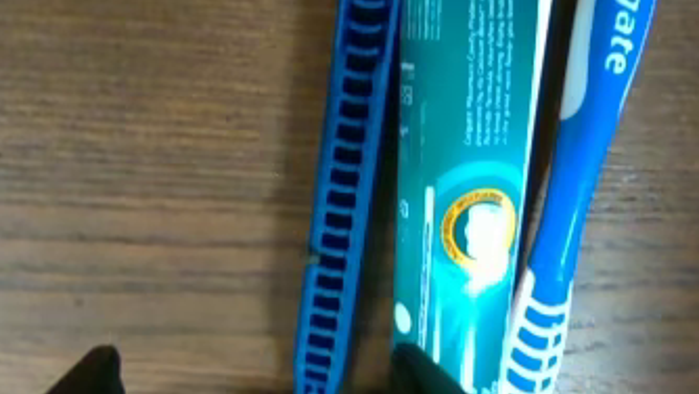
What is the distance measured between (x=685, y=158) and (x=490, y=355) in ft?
0.195

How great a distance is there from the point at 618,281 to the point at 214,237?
0.292 feet

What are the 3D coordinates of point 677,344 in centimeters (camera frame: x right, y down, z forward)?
(7.3, 3.3, 16.7)

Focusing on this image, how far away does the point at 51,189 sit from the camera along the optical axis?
0.446ft

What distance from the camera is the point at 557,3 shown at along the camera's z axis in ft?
0.447

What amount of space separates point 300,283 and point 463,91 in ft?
0.182

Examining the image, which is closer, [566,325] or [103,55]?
[103,55]

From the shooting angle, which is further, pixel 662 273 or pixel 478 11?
pixel 662 273

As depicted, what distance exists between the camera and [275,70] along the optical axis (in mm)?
134

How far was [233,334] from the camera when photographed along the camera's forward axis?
0.152 meters

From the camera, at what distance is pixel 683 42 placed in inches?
5.65

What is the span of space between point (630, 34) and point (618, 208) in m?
0.041

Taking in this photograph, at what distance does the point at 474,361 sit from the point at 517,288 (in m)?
0.019

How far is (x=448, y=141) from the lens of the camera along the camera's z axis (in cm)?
12.6

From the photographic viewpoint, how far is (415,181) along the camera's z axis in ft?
0.428

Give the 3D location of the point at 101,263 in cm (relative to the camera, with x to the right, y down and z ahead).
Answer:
(-5.4, 1.4, 14.3)

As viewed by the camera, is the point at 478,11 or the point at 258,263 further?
the point at 258,263

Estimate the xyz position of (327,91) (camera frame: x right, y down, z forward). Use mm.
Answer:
(-4, -21, 131)

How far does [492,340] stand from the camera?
0.455 ft

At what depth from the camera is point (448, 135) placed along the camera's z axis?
126 mm
